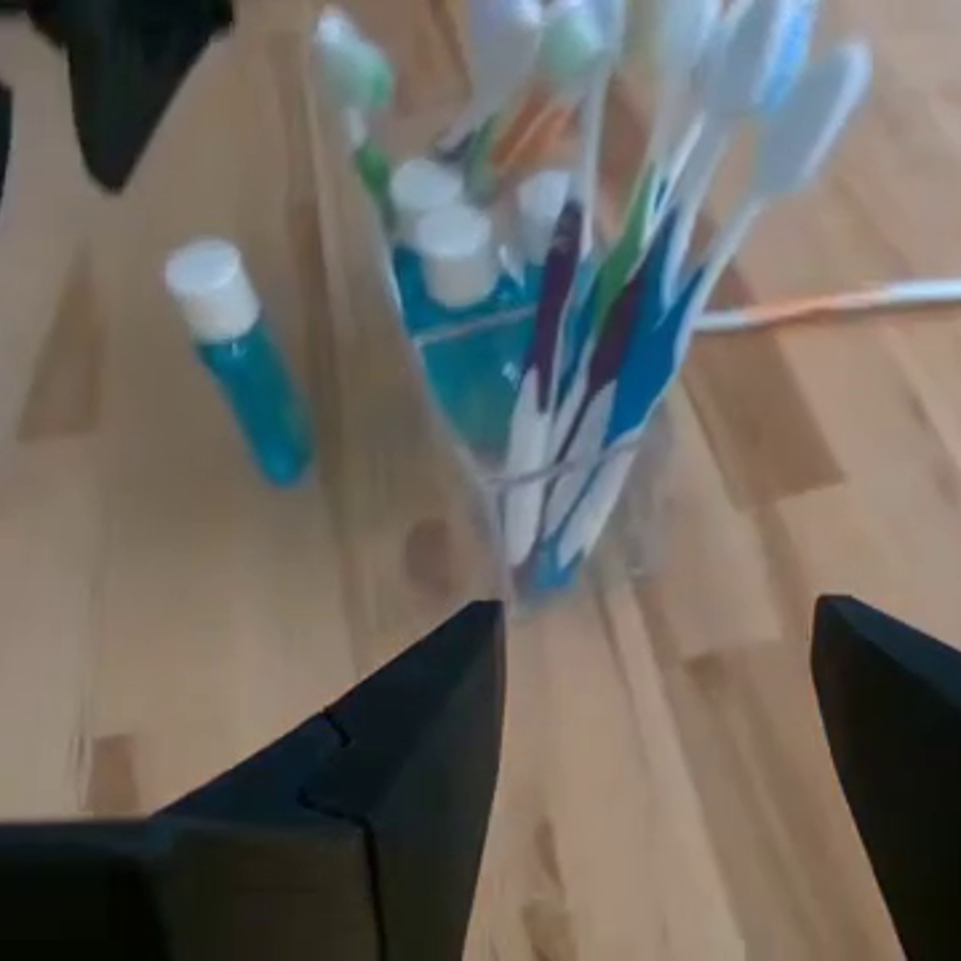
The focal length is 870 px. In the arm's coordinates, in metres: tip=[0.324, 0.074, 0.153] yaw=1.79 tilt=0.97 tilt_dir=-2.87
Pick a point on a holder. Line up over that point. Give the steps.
Holder: at (559, 465)
Going straight down, the gripper lands at: (676, 878)
Gap right in the picture ≈ -0.028 m
Gap up in the picture ≈ 0.095 m
Picture right, in the arm's axes = (cos(yaw), sin(yaw)) = (cos(1.79), sin(1.79)) = (-0.217, 0.976)
Picture up, in the arm's axes = (-sin(yaw), cos(yaw)) = (-0.976, -0.217)
Move = gap right × picture right + gap up × picture up = -0.028 × (-0.217, 0.976) + 0.095 × (-0.976, -0.217) = (-0.087, -0.048) m
New position = tip + move = (0.324, 0.074) + (-0.087, -0.048) = (0.237, 0.026) m
Length of the move = √((-0.087)² + (-0.048)²) = 0.099 m
Lined up to begin with (within 0.02 m)? 0.099 ≥ 0.02, so no
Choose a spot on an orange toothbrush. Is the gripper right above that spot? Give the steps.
Orange toothbrush: at (842, 302)
Going straight down, the gripper lands at: (676, 878)
Gap right in the picture ≈ 0.081 m
Gap up in the picture ≈ 0.222 m
Picture right, in the arm's axes = (cos(yaw), sin(yaw)) = (cos(1.79), sin(1.79)) = (-0.217, 0.976)
Picture up, in the arm's axes = (-sin(yaw), cos(yaw)) = (-0.976, -0.217)
Move = gap right × picture right + gap up × picture up = 0.081 × (-0.217, 0.976) + 0.222 × (-0.976, -0.217) = (-0.234, 0.031) m
New position = tip + move = (0.324, 0.074) + (-0.234, 0.031) = (0.090, 0.105) m
Length of the move = √((-0.234)² + 0.031²) = 0.236 m
Lined up (within 0.02 m)? 0.236 ≥ 0.02, so no
